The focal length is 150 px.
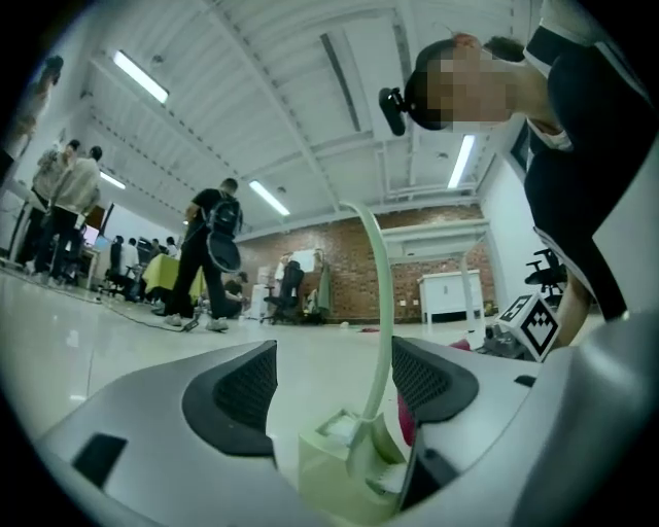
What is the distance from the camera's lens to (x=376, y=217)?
11.604 ft

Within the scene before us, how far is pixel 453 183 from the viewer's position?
2415 mm

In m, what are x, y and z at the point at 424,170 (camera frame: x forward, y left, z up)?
(2.653, -1.822, 1.899)

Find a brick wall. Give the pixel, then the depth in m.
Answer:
(360, 271), 3.259 m

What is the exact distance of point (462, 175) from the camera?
8.509 ft

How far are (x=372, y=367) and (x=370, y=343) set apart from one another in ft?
1.80

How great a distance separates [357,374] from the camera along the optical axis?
520mm

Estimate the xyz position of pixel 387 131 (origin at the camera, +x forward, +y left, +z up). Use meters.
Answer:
(1.782, -0.750, 1.901)

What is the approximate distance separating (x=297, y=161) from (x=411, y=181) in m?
2.32

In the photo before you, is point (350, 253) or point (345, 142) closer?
point (345, 142)

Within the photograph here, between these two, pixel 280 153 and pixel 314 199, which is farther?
pixel 314 199

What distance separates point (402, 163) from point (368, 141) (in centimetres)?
83.7

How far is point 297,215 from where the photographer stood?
4297 mm

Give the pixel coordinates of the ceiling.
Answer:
(288, 82)

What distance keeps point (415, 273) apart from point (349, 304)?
1.46m

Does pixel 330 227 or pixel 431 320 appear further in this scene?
pixel 330 227

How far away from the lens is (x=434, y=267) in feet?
9.15

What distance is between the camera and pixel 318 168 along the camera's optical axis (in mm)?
2714

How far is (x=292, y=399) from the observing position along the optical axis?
32.6 centimetres
